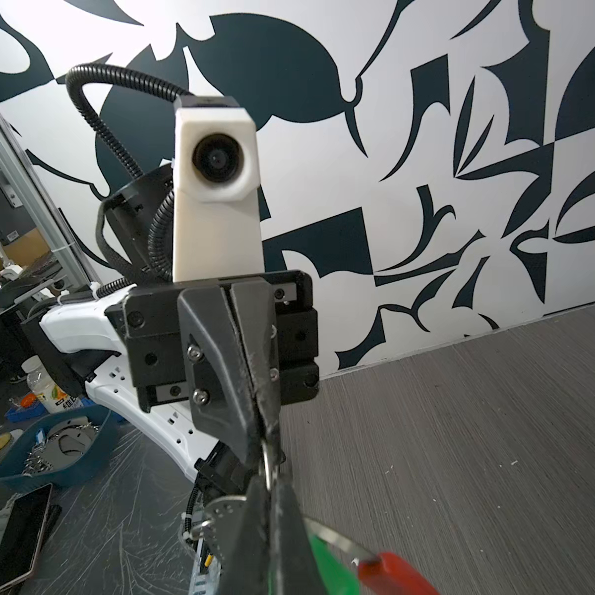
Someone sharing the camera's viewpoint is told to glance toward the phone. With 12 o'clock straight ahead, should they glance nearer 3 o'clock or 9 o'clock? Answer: 9 o'clock
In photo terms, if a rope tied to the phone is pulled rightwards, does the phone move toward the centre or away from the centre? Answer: toward the centre
